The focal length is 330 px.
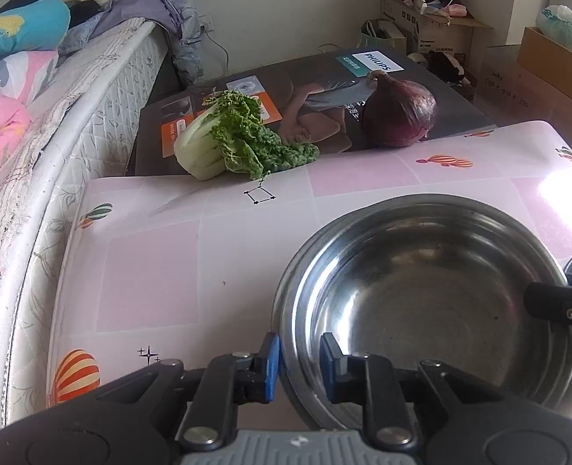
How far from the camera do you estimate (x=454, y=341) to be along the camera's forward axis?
0.167 m

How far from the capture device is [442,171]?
0.304 meters

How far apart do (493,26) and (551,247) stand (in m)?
1.282

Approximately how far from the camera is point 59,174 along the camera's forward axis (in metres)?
0.442

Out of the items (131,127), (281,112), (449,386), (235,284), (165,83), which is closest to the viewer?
(449,386)

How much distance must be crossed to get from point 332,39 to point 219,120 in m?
1.433

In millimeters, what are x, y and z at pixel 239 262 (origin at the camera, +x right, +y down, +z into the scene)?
(-38, 25, 267)

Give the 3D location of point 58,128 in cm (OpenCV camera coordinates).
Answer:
(-40.2, -19.3, 45.5)

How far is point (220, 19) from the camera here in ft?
4.301

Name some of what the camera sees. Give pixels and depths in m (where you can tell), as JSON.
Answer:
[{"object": "large steel bowl", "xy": [427, 307], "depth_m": 0.181}, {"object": "red onion", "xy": [398, 116], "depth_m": 0.355}, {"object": "bok choy", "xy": [229, 140], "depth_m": 0.345}, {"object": "bed", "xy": [10, 162]}, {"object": "pink patterned tablecloth", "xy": [164, 272], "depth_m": 0.273}]

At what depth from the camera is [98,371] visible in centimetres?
22.3

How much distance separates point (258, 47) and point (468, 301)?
1.633 m

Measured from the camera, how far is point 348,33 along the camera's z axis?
1.441 meters

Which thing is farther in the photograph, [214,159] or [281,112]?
[281,112]

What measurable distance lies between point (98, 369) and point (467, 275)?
11.37 inches

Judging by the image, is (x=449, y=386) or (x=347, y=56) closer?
(x=449, y=386)

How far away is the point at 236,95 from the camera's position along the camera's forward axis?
0.366 meters

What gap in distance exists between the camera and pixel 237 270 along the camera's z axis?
0.263 m
